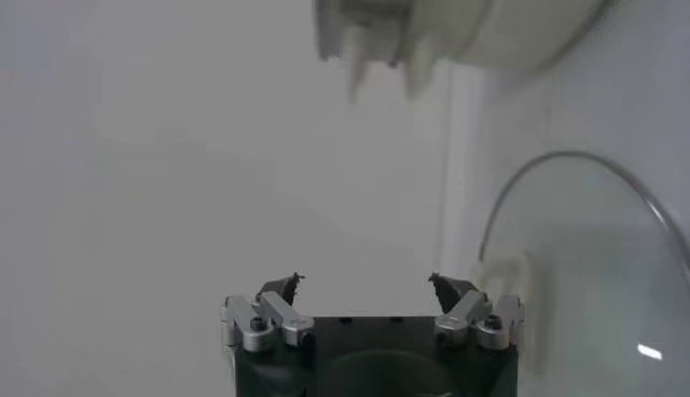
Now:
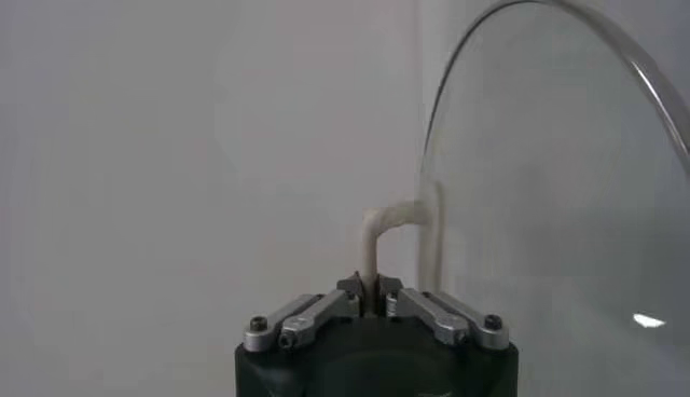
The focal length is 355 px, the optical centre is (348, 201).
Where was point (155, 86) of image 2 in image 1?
[191, 156]
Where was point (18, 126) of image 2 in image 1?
[73, 178]
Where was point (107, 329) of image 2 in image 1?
[118, 357]
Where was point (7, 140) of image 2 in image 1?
[61, 189]
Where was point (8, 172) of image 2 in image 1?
[57, 215]
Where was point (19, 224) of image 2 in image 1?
[58, 260]
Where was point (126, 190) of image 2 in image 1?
[154, 238]
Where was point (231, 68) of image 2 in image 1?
[254, 147]
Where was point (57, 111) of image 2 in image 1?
[107, 169]
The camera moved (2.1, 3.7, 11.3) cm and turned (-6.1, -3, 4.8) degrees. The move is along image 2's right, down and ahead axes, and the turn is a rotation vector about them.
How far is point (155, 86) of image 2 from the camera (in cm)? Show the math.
Same point in image 1: (191, 156)
Lens distortion: small
Without the rotation = (191, 156) rotated by (6.1, 3, -4.8) degrees = (206, 131)
Disparity in x = 206 − 155 = 51 px
Pixels from centre = 206 − 348 = -142 px
Depth = (focal length × move right − pixels from centre × move ahead) / disparity = (355 × 2.1 − (-142) × 11.3) / 51 = (745.5 − (-1604.6)) / 51 = 2350.1 / 51 = 46.1 cm
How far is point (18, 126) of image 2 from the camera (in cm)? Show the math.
Same point in image 1: (73, 178)
Lens distortion: small
Without the rotation = (73, 178) rotated by (6.1, 3, -4.8) degrees = (97, 163)
Disparity in x = 97 − 18 = 79 px
Pixels from centre = 97 − 348 = -251 px
Depth = (focal length × move right − pixels from centre × move ahead) / disparity = (355 × 2.1 − (-251) × 11.3) / 79 = (745.5 − (-2836.3)) / 79 = 3581.8 / 79 = 45.3 cm
